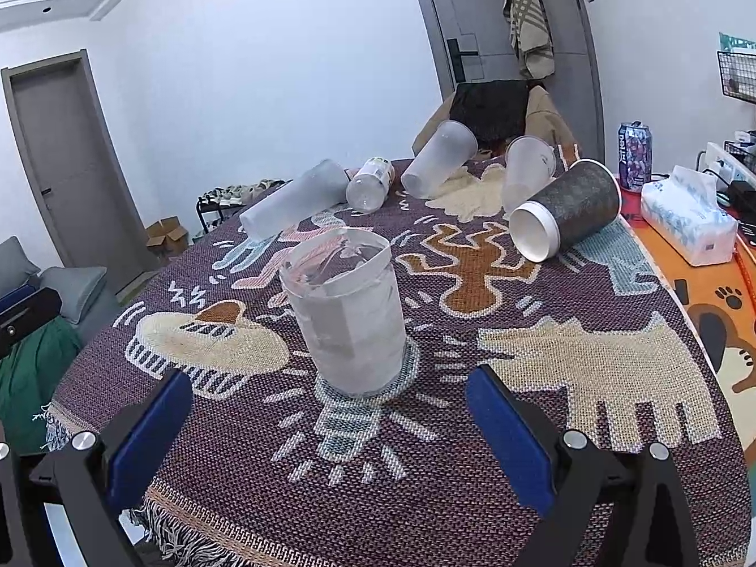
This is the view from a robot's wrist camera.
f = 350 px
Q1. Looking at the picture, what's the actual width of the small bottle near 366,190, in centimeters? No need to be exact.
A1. 6 cm

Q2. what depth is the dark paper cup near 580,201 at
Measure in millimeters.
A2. 283 mm

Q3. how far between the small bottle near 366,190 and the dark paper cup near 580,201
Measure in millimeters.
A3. 327 mm

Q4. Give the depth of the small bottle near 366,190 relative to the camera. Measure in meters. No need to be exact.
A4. 0.54 m

